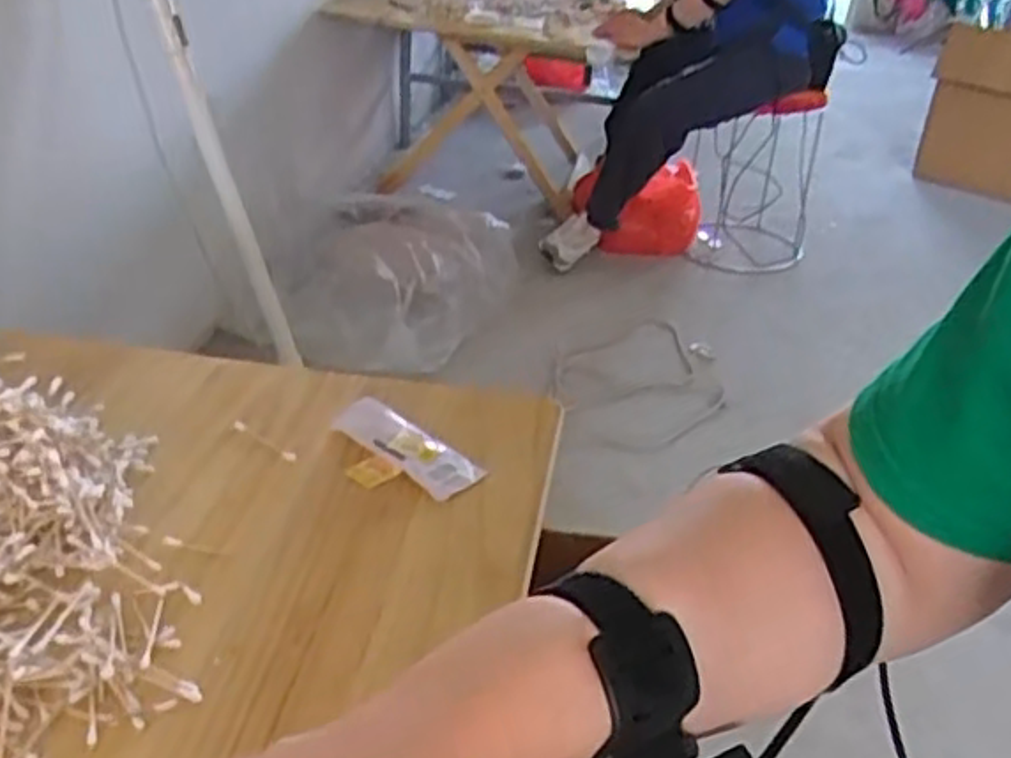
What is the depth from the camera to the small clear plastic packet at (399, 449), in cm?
77.6
